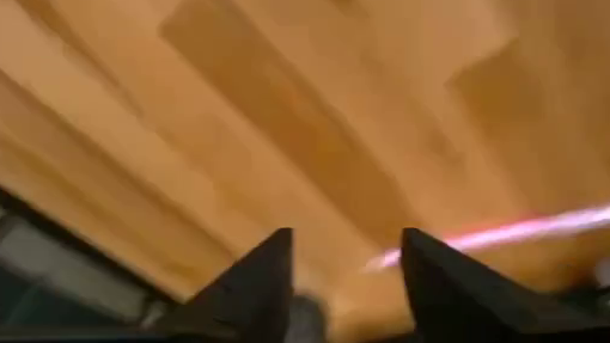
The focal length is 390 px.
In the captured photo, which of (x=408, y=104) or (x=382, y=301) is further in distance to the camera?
(x=382, y=301)

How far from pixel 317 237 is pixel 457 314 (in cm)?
20.5

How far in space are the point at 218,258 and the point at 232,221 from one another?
0.049 m

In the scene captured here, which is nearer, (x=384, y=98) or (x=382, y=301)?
(x=384, y=98)

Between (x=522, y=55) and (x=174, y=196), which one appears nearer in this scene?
(x=522, y=55)

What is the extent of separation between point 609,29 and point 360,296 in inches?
9.64

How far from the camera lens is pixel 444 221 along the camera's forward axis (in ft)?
0.831

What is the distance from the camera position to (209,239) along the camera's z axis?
28.9 cm

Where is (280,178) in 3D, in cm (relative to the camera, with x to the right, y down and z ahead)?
(-1.5, 0.4, 24.2)

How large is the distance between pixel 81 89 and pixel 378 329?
303mm

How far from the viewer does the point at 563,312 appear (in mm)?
61

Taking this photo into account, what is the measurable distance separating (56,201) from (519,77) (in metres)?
0.300

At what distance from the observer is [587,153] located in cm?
20.8

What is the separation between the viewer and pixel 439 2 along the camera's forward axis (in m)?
0.165

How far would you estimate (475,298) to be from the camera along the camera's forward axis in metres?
0.066

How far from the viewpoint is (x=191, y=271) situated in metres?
0.320

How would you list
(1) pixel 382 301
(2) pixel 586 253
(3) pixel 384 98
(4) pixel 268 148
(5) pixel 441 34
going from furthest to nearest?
(1) pixel 382 301 > (2) pixel 586 253 > (4) pixel 268 148 > (3) pixel 384 98 > (5) pixel 441 34

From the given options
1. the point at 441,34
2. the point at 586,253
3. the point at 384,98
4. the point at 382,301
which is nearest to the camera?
the point at 441,34

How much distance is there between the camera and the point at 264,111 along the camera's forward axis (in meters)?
0.211

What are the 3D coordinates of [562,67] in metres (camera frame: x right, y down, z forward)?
(0.121, -0.049, 0.178)

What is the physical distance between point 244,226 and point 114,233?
10.3 cm

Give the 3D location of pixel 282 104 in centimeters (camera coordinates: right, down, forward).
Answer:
(-1.2, -3.5, 20.7)

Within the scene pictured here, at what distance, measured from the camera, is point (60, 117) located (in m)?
0.226
